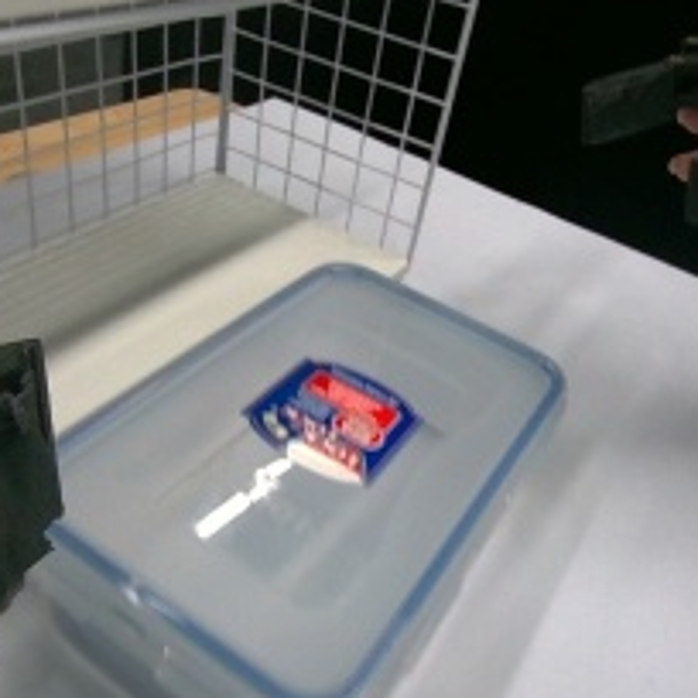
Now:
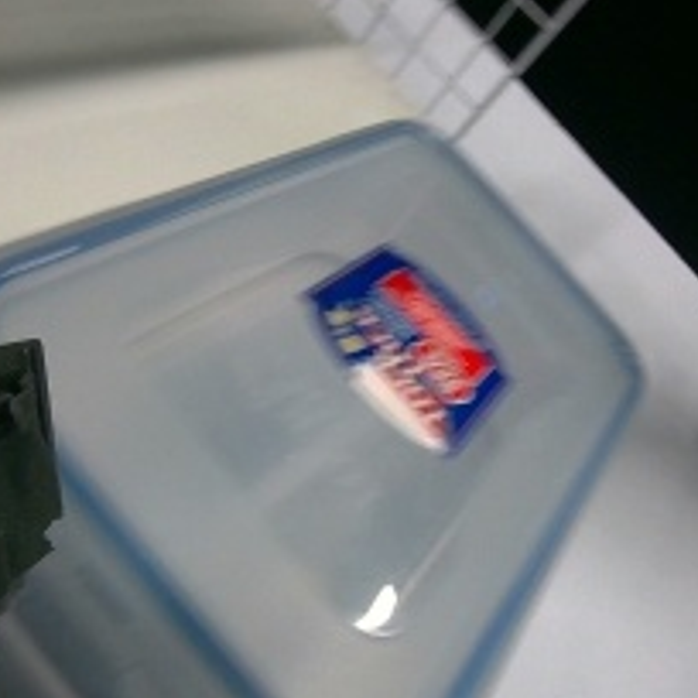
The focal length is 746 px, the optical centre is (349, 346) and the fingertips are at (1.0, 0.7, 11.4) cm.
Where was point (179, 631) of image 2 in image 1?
[185, 635]
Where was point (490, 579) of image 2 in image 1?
[416, 558]
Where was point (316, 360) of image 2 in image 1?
[262, 452]
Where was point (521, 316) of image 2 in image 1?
[431, 370]
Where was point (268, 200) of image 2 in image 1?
[214, 359]
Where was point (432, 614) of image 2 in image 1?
[367, 589]
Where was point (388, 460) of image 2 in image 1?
[323, 500]
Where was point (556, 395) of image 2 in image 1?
[469, 417]
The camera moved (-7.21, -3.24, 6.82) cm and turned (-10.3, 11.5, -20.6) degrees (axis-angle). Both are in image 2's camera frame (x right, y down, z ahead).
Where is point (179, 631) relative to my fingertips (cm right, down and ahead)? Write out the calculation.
In image 1: (185, 635)
Lens distortion: small
Without the rotation = (185, 635) rotated by (10.3, -11.5, 20.6) degrees = (-40, 404)
Parallax in y = 404 - 631 = -227 px
Pixels from centre = 404 - 346 = 58 px
Depth = (focal length * move down - pixels from centre * move ahead) / parallax = (746 * (-3.24) - 58 * 6.82) / (-227) = (-2417.04 - 395.56) / (-227) = -2812.6 / (-227) = 12.4 cm
Right of the camera = (x - centre x) * depth / focal length = (179 - 349) * 12.4 / 746 = -2.8 cm
Down from the camera = (y - centre y) * depth / focal length = (631 - 346) * 12.4 / 746 = 4.7 cm
From the fingertips = (right, down, depth) - fingertips = (-2.8, 4.7, 12.4) - (1.0, 0.7, 11.4) = (-3.8, 4.0, 1.0) cm
Would closing now pinch that exact spot? no
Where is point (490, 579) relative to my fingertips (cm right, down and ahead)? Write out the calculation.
In image 1: (416, 558)
Lens distortion: small
Without the rotation = (416, 558) rotated by (10.3, -11.5, 20.6) degrees = (215, 406)
Parallax in x = 215 - 490 = -275 px
Pixels from centre = 215 - 349 = -134 px
Depth = (focal length * move right - pixels from centre * move ahead) / parallax = (746 * (-7.21) - (-134) * 6.82) / (-275) = (-5378.66 - (-913.88)) / (-275) = -4464.78 / (-275) = 16.2 cm
Right of the camera = (x - centre x) * depth / focal length = (490 - 349) * 16.2 / 746 = 3.1 cm
Down from the camera = (y - centre y) * depth / focal length = (579 - 346) * 16.2 / 746 = 5.1 cm
From the fingertips = (right, down, depth) - fingertips = (3.1, 5.1, 16.2) - (1.0, 0.7, 11.4) = (2.1, 4.4, 4.8) cm
Would closing now pinch that exact spot? no
